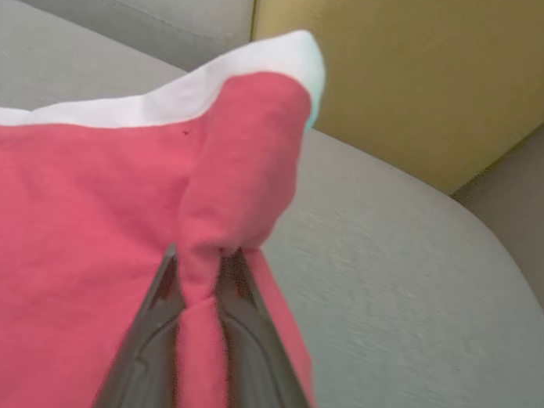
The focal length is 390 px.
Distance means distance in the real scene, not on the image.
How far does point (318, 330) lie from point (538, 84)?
1.249ft

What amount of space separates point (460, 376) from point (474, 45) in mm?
311

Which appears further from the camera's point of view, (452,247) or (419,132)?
(419,132)

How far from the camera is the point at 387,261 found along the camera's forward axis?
0.933 feet

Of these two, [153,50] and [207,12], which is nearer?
[153,50]

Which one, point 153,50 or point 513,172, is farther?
point 513,172

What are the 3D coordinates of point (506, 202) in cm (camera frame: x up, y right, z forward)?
(0.1, 27.9, 51.9)

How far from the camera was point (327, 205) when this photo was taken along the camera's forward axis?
29.3 cm

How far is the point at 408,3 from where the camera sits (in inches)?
15.17

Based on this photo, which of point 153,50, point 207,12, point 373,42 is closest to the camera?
point 373,42

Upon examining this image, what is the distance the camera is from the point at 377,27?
0.40 meters

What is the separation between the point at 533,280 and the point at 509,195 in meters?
0.11

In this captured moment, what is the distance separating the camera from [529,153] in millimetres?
514

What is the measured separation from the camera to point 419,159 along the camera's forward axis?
501 mm

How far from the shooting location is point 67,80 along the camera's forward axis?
243mm

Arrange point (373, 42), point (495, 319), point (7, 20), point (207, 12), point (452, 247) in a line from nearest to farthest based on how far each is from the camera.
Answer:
point (7, 20) < point (495, 319) < point (452, 247) < point (373, 42) < point (207, 12)

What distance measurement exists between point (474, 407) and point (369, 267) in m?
0.10

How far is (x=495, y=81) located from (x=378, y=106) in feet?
0.36

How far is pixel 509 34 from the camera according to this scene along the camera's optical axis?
1.319ft

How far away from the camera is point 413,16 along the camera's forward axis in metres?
0.39

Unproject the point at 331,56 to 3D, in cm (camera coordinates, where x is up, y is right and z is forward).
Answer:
(15.3, 6.0, 42.7)

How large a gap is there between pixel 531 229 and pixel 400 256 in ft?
0.87

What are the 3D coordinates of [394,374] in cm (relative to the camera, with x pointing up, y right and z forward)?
(-9.2, 6.5, 21.8)
